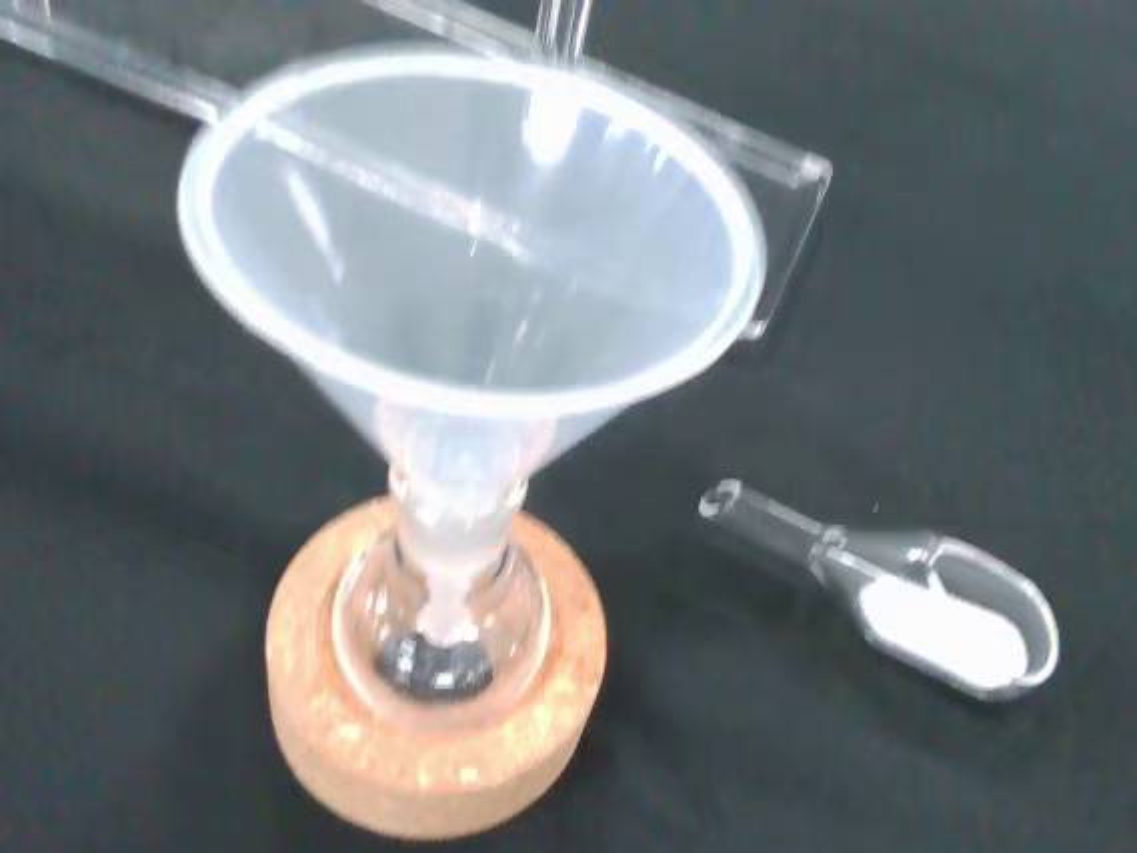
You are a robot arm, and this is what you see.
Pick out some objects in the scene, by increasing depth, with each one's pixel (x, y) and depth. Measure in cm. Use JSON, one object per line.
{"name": "round cork stand", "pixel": [377, 775], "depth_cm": 26.4}
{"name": "glass round-bottom flask", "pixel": [441, 621], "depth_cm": 26.4}
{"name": "white powder", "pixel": [975, 645], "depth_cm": 34.0}
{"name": "glass weighing scoop", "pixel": [939, 605], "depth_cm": 34.1}

